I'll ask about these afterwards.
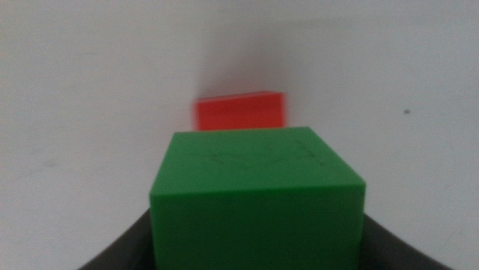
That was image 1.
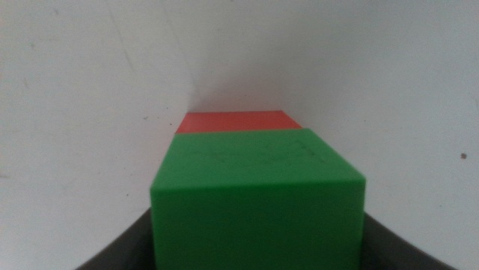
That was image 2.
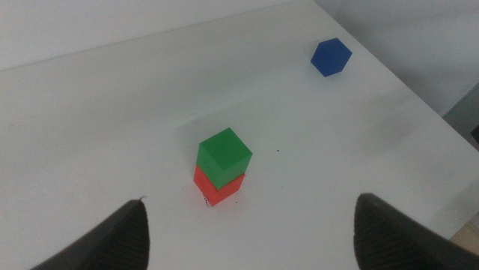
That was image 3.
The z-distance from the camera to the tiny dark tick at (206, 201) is 494 mm.
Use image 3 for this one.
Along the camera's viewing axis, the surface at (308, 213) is 511 mm out.
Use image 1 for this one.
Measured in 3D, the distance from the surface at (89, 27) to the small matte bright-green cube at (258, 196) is 180 mm.
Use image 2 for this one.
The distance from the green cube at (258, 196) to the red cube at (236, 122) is 77 mm.
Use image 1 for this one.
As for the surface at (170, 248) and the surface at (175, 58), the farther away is the surface at (175, 58).
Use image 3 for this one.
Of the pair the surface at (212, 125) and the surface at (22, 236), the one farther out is the surface at (212, 125).
